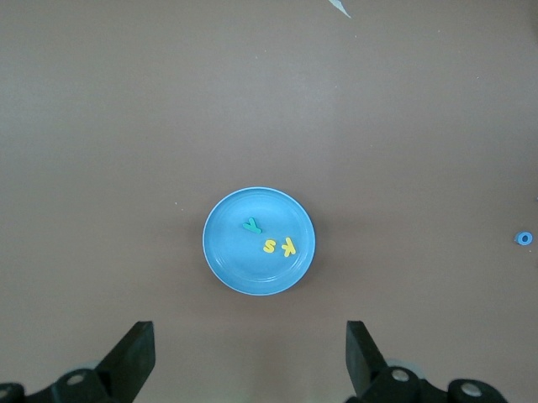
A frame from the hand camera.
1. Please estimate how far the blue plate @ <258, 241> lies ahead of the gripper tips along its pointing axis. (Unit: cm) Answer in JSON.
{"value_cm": 42.6}
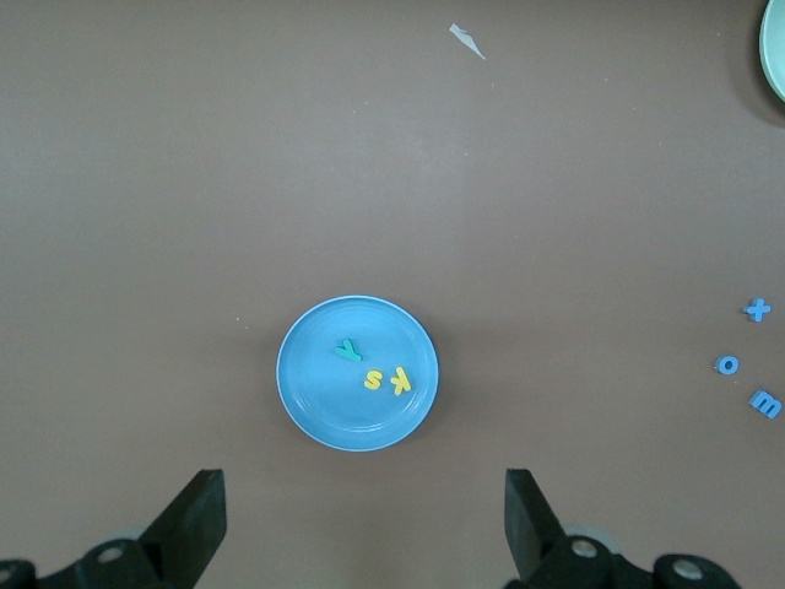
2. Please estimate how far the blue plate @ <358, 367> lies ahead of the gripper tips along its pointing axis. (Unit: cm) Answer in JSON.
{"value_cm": 43.3}
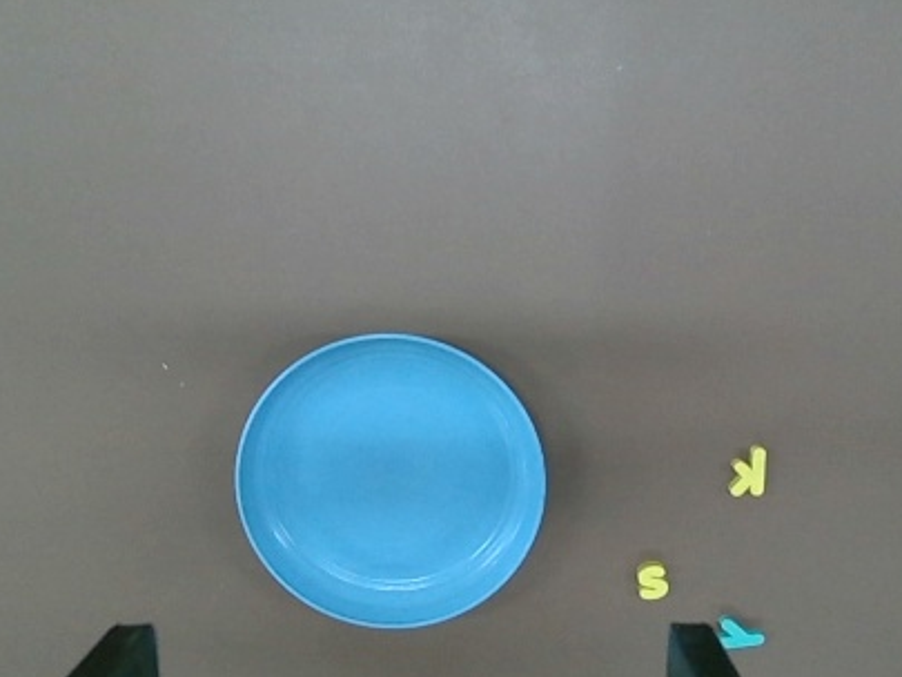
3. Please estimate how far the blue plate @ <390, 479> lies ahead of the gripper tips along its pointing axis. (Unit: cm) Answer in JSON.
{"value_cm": 40.0}
